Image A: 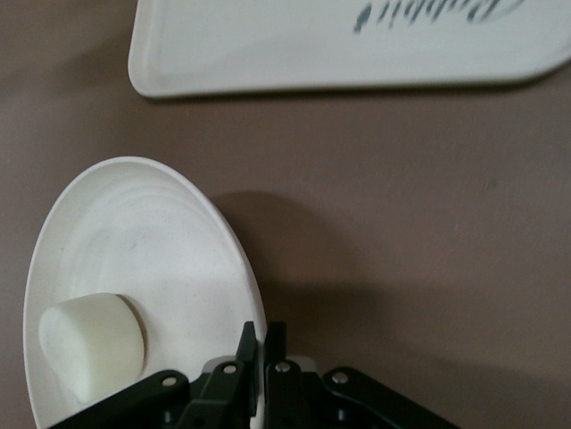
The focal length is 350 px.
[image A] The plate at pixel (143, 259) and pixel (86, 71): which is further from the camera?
Pixel (86, 71).
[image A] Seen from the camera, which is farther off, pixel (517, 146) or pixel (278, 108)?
Pixel (278, 108).
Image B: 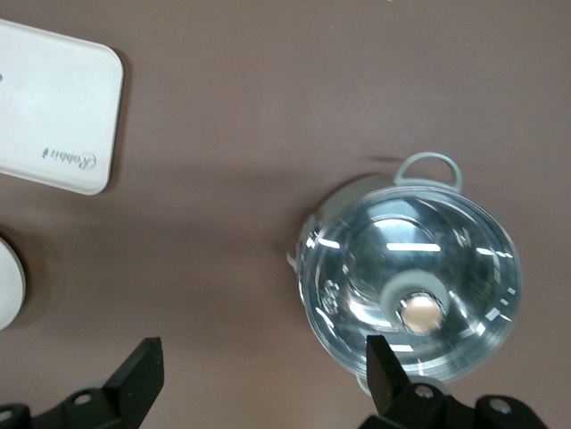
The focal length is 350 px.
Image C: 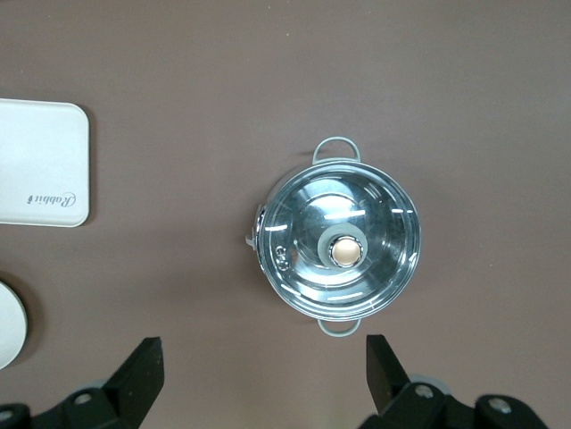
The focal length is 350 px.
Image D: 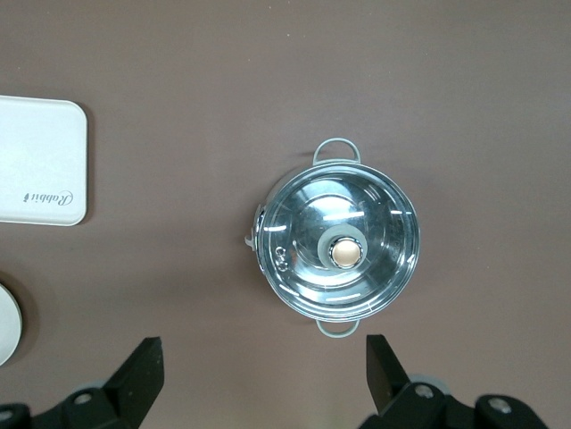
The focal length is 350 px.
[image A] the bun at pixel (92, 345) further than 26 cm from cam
No.
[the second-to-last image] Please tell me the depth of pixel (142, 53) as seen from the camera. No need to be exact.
60 cm.
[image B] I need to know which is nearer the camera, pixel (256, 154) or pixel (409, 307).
Pixel (409, 307).
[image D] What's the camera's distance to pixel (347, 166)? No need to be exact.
50 cm.
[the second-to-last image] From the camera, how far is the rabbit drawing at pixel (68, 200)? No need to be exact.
62 cm.
